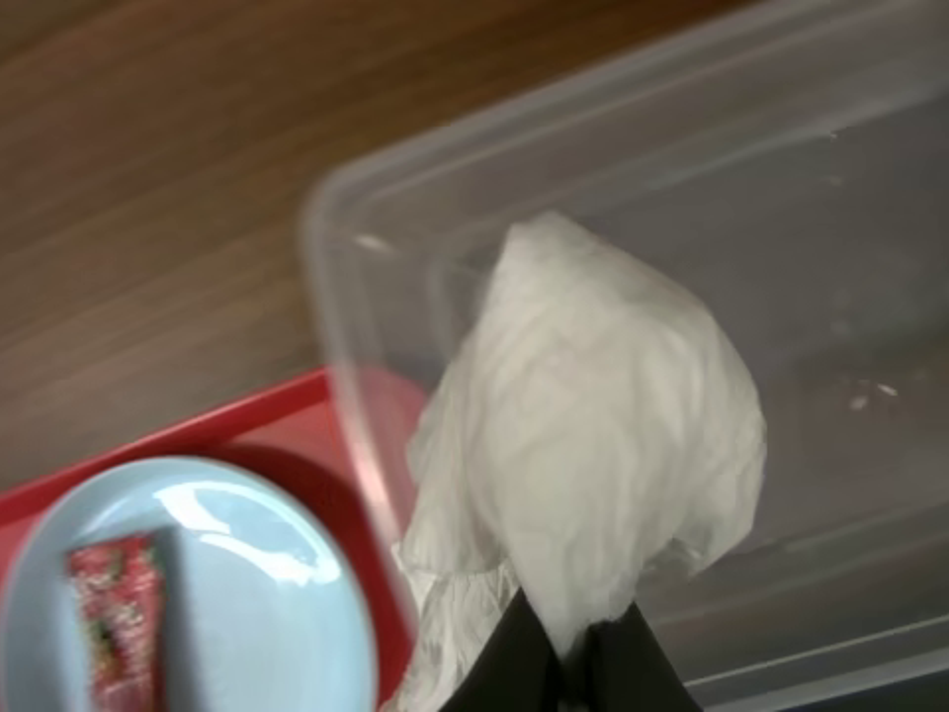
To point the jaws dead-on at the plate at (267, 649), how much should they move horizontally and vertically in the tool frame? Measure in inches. 6 in to the left / 7 in down.
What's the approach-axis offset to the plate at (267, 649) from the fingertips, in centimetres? 14 cm.
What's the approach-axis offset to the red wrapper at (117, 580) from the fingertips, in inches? 6 in.
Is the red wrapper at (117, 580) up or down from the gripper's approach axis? Down.
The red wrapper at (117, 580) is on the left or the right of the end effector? Left.
